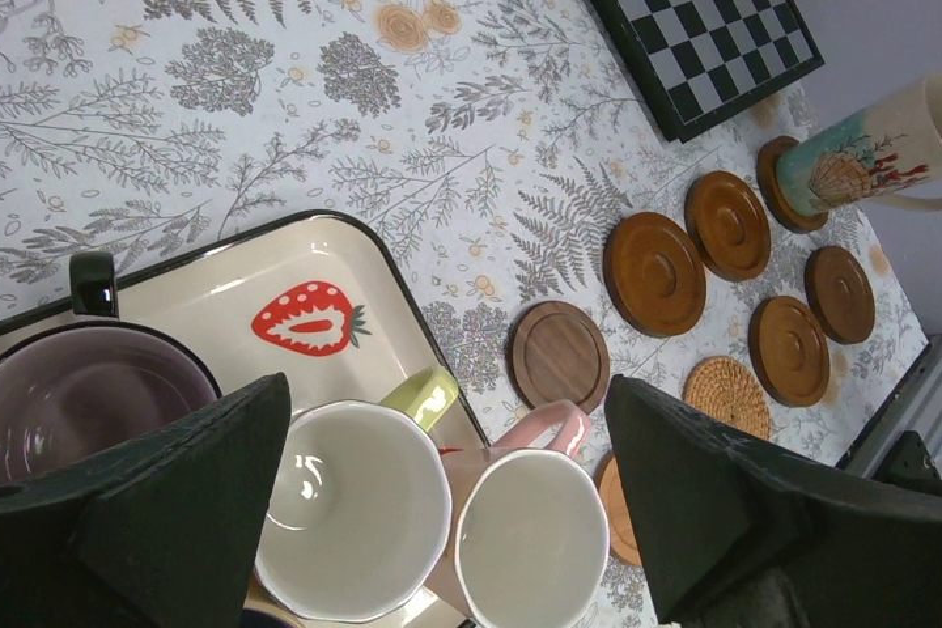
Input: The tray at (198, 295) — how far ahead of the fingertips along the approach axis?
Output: 12.9 cm
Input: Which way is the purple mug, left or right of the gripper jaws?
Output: left
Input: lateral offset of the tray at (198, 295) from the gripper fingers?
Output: 14.2 cm to the left
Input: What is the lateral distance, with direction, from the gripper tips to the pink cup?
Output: 3.1 cm to the right
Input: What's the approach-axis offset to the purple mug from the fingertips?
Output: 7.3 cm
